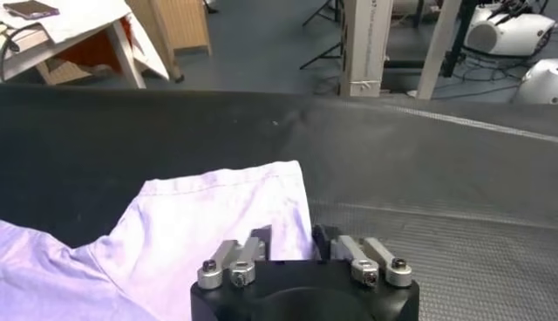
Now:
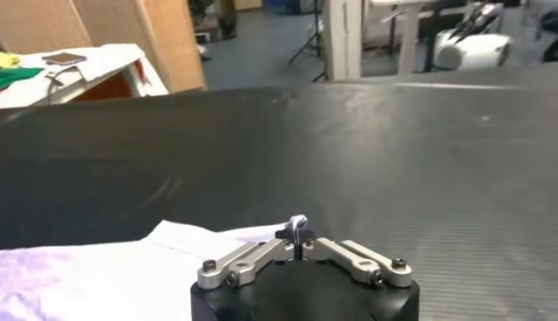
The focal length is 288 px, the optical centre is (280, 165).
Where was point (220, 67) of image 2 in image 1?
[227, 25]
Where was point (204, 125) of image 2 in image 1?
[176, 151]
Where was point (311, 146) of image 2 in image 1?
[325, 222]
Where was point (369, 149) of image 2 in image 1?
[414, 243]
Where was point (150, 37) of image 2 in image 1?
out of view
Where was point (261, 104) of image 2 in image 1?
[259, 121]
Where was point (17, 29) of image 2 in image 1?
out of view
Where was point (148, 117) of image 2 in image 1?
[105, 124]
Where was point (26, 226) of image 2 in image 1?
out of view
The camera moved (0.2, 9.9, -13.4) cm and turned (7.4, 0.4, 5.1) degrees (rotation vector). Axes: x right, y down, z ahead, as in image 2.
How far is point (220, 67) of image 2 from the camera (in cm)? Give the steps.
In image 1: (227, 25)
Lens distortion: small
With the camera's turn undone = (227, 25) rotated by (-7.4, -0.4, -5.1) degrees = (218, 73)
Shift in y = 73 − 67 = 6 px, too small to triangulate
Depth by eye ≈ 361.9 cm
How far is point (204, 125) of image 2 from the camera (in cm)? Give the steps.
In image 1: (176, 151)
Lens distortion: small
With the camera's turn undone = (176, 151) rotated by (-7.4, -0.4, -5.1) degrees = (174, 198)
Shift in y = 198 − 125 = 73 px
Pixels from centre = 198 − 165 = 33 px
Depth = (focal length × move down − pixels from centre × move ahead) ÷ shift = (288 × 9.9 − 33 × (-13.4)) ÷ 73 = (2851.2 − (-442.2)) ÷ 73 = 3293.4 ÷ 73 = 45.1 cm
